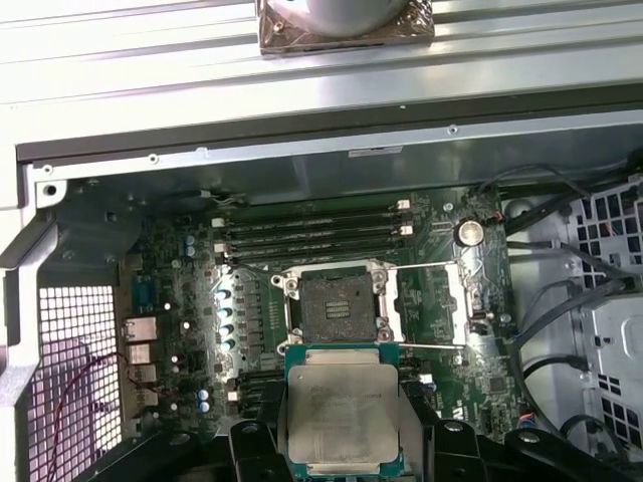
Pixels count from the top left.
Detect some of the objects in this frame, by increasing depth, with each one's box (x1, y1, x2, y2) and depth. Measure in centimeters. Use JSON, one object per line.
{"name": "black cable", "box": [512, 280, 625, 351], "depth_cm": 25.0}
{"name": "black cable", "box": [497, 148, 643, 200], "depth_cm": 28.8}
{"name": "black cable", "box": [507, 241, 631, 278], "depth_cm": 29.9}
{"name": "black cable", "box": [561, 414, 628, 460], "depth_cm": 30.0}
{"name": "black cable", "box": [509, 345, 563, 438], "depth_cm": 30.7}
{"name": "black cable", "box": [152, 189, 241, 212], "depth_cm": 30.7}
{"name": "black cable", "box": [523, 354, 589, 379], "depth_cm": 32.1}
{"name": "green motherboard", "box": [125, 188, 520, 441], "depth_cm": 32.6}
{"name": "black cable", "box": [505, 173, 628, 236], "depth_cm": 33.4}

